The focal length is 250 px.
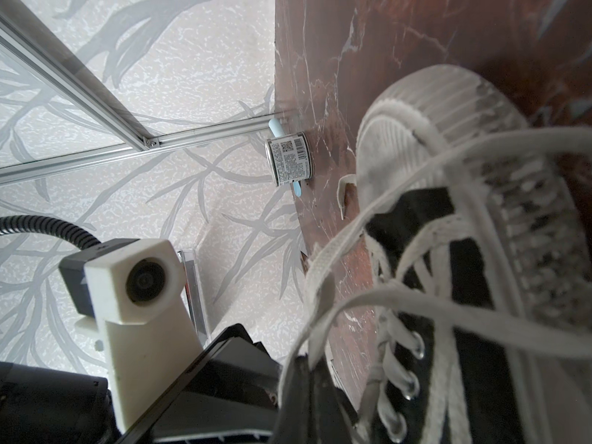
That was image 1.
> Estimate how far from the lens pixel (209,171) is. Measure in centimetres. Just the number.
79.4
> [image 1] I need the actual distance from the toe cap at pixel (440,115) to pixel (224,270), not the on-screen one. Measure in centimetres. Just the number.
76.7
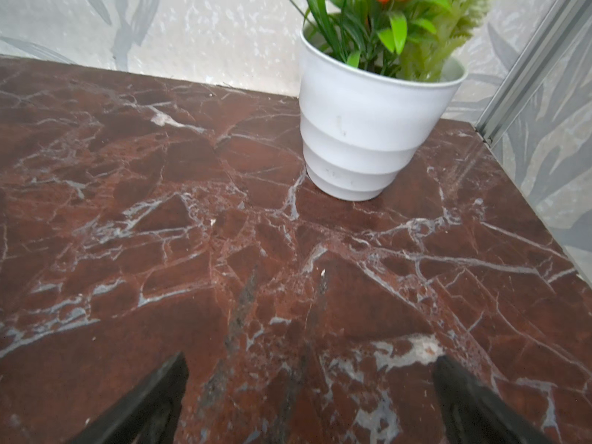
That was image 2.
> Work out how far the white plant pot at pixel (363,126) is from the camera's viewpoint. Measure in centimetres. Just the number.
17.5
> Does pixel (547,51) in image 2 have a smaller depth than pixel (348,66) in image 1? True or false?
False.
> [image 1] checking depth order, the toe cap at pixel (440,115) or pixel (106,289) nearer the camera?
toe cap at pixel (440,115)
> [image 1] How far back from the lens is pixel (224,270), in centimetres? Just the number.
77.5
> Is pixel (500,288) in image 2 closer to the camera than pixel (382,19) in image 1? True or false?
False.
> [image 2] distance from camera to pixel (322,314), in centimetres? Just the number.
17.8
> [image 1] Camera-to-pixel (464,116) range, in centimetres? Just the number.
7.2
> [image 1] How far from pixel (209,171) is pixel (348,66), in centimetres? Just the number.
67.0
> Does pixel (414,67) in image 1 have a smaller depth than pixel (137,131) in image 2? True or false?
True.
